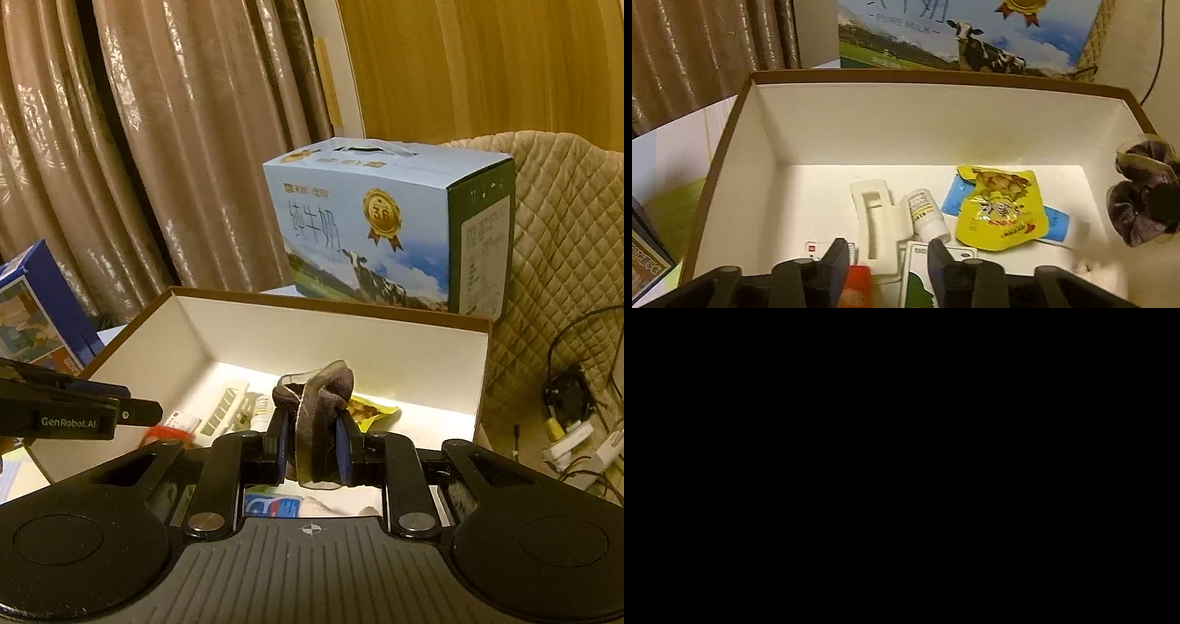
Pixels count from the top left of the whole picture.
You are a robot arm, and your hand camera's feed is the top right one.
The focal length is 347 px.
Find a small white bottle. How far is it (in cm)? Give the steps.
Location: (926, 216)
Opposite edges: (911, 224), (941, 211)
Size in pixels = √((941 - 911)² + (224 - 211)²) = 33 px
Actual size ≈ 2.7 cm
Distance = focal length · actual size / size in pixels = 347 · 2.7 / 33 = 28.4 cm
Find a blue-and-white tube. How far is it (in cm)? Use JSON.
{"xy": [1055, 229], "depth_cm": 27.9}
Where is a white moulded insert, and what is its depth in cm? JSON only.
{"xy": [875, 220], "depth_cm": 27.9}
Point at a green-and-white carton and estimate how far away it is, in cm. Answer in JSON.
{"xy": [921, 294], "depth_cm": 23.3}
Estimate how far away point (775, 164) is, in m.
0.318
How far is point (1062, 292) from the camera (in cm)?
8.3
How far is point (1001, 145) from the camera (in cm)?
32.0
